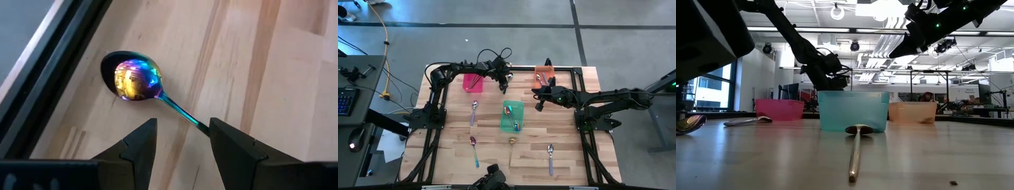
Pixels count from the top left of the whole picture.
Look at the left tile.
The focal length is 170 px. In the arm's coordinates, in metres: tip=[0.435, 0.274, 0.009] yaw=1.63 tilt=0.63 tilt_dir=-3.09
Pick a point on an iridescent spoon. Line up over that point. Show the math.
Iridescent spoon: pixel (138, 82)
Going straight down, the gripper lands at: (185, 127)
Error right in the picture ≈ -0.030 m
Error up in the picture ≈ 0.026 m
Picture right, in the arm's axes = (cos(yaw), sin(yaw)) = (cos(1.63), sin(1.63)) = (-0.059, 0.998)
Picture up, in the arm's axes = (-sin(yaw), cos(yaw)) = (-0.998, -0.059)
Move = error right × picture right + error up × picture up = -0.030 × (-0.059, 0.998) + 0.026 × (-0.998, -0.059) = (-0.024, -0.031) m
Goal = tip + move = (0.435, 0.274) + (-0.024, -0.031) = (0.411, 0.243) m
Length of the move = √((-0.024)² + (-0.031)²) = 0.039 m
Lined up already (within 0.02 m)? 0.039 ≥ 0.02, so no
